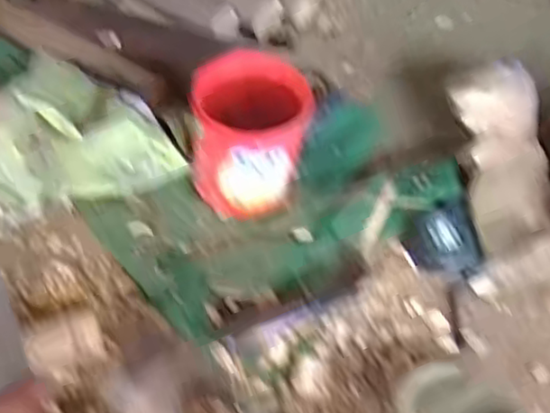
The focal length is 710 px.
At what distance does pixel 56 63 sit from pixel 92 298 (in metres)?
0.348

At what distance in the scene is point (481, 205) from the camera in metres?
0.947

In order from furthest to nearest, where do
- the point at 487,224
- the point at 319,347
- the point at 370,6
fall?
the point at 370,6 > the point at 487,224 > the point at 319,347

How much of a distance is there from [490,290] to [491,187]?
0.439 ft

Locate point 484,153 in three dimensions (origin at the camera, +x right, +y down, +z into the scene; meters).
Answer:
(0.268, -0.066, 0.954)

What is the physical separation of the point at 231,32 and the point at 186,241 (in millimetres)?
366

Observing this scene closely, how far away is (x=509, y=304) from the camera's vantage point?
0.898 m

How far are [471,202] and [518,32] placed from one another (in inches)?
13.86

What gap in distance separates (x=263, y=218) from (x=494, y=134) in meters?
0.318

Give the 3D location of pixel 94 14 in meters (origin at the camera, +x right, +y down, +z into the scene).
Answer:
(-0.277, -0.292, 1.084)

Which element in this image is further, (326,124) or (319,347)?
(326,124)

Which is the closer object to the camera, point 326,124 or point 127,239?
point 127,239

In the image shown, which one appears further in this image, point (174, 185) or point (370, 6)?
point (370, 6)

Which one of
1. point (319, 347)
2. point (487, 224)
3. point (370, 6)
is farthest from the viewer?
point (370, 6)

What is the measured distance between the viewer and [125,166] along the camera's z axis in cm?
93.0

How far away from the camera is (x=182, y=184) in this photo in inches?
37.51

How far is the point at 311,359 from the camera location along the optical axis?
827mm

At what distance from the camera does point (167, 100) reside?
97.0 cm

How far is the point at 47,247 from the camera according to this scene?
87.9 cm

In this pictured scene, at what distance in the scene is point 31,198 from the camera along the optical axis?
89.4 cm

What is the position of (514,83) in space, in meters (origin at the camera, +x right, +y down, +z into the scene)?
(0.310, -0.158, 0.977)

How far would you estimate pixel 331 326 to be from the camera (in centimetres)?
85.4

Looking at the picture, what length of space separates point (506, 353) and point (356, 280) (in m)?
0.195
